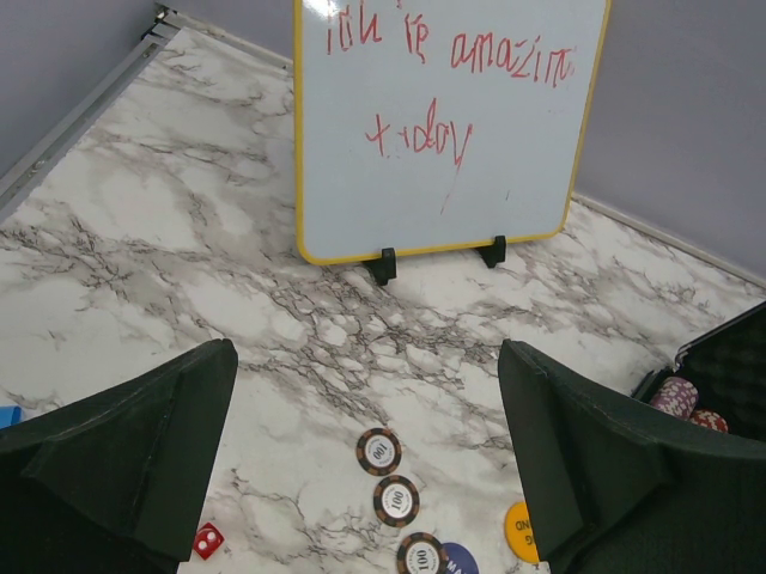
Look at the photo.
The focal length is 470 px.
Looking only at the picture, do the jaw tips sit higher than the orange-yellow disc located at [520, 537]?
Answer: Yes.
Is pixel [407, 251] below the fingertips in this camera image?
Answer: No.
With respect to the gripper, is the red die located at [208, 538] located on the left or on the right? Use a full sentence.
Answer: With the gripper as reference, the red die located at [208, 538] sits to the left.
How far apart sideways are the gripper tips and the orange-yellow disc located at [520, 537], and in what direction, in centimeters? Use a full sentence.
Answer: The TCP must translate sideways to align with the orange-yellow disc located at [520, 537], by 12.2 cm right.
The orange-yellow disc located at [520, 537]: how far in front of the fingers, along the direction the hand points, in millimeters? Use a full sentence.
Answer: The forward distance from the fingertips along the approach axis to the orange-yellow disc located at [520, 537] is 15 mm.
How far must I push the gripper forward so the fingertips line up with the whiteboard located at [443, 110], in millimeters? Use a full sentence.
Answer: In the pointing direction, the distance still to close between the jaws and the whiteboard located at [443, 110] is 343 mm.
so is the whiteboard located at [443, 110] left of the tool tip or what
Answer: no
